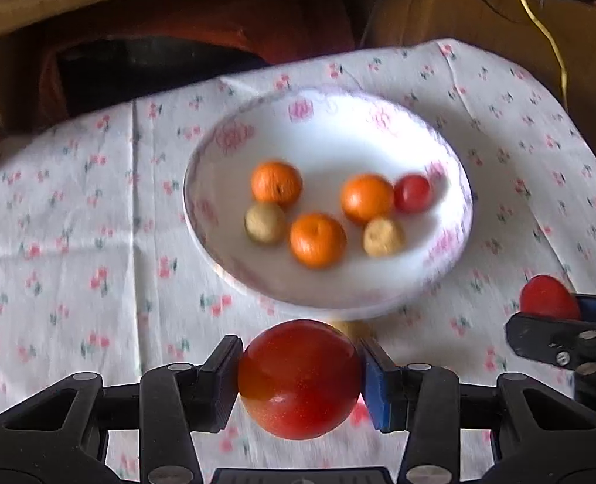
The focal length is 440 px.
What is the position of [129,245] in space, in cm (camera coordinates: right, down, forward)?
(-11.2, 0.2, 27.9)

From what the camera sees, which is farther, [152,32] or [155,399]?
[152,32]

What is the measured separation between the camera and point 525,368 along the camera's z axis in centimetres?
24.0

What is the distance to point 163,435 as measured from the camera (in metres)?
0.073

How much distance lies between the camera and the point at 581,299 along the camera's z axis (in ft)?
0.537

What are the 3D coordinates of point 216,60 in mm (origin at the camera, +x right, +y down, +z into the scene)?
(-82, -183, 411)

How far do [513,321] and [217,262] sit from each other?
15.4cm

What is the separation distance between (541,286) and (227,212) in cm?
19.1

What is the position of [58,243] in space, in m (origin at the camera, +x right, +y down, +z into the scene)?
(-0.168, 0.001, 0.276)

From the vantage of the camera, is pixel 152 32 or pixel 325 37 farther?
pixel 325 37

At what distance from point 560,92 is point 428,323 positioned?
0.380 m

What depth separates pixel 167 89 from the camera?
40.9 cm

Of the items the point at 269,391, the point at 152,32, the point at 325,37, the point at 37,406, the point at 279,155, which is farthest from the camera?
the point at 325,37

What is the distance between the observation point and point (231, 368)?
0.123 metres

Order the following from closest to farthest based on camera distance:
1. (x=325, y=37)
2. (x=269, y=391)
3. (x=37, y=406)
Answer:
1. (x=37, y=406)
2. (x=269, y=391)
3. (x=325, y=37)

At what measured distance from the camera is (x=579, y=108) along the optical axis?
471mm

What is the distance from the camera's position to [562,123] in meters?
0.359

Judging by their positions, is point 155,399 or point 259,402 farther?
point 259,402

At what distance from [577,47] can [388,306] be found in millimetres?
423

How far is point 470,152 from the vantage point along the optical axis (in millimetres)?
338

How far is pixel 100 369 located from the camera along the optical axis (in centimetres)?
23.1

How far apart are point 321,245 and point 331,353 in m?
0.127

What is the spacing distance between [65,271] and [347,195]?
193mm
